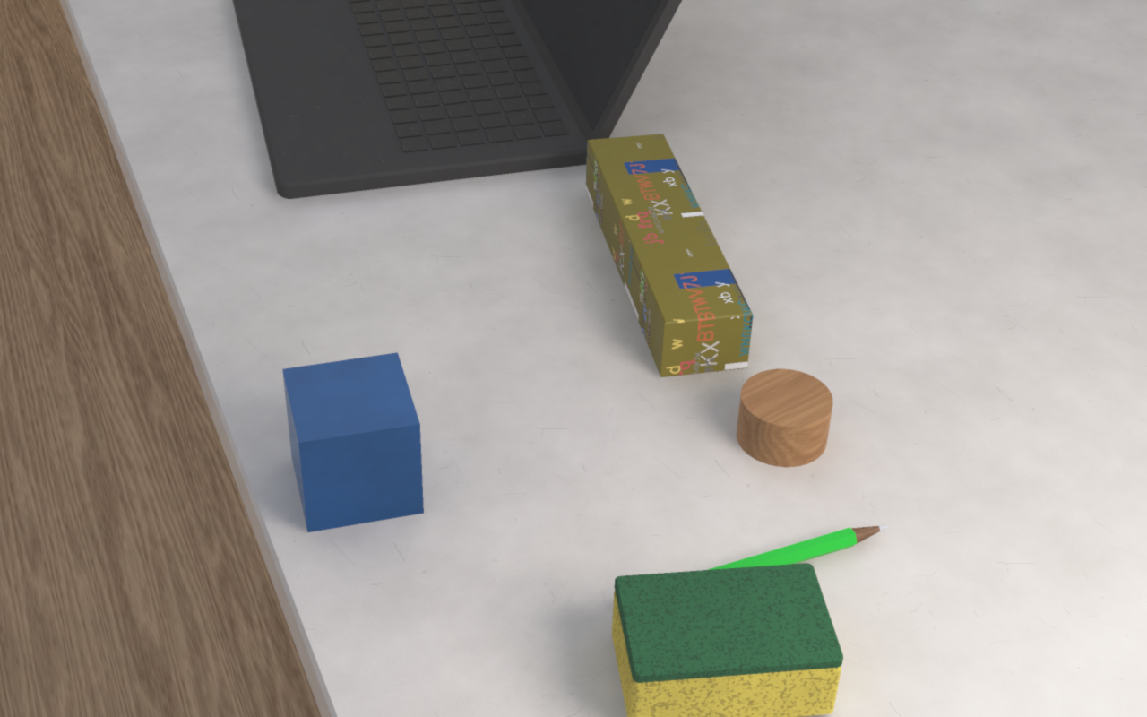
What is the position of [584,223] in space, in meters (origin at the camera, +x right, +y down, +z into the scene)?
(0.007, -0.084, 1.017)

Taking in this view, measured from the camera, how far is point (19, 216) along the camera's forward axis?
8.592 ft

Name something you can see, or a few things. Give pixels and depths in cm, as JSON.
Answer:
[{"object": "box", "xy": [668, 257], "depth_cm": 92.1}, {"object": "laptop", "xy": [439, 85], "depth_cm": 112.8}]

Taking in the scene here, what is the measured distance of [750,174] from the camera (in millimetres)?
1069

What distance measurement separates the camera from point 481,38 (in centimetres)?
118.6

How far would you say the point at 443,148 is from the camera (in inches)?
41.80

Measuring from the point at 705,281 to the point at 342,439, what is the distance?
243mm

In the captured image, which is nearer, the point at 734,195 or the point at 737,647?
the point at 737,647

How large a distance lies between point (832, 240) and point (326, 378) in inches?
14.30

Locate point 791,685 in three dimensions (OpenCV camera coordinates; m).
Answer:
(0.093, 0.139, 0.692)

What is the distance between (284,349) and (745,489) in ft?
0.888

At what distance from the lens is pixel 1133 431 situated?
2.850ft

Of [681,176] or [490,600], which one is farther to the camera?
[681,176]

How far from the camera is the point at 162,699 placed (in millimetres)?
1838

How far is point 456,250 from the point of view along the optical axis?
989 millimetres

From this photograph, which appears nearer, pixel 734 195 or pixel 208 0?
pixel 734 195

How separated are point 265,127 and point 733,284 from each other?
0.360m

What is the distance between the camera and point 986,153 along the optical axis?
3.605 feet
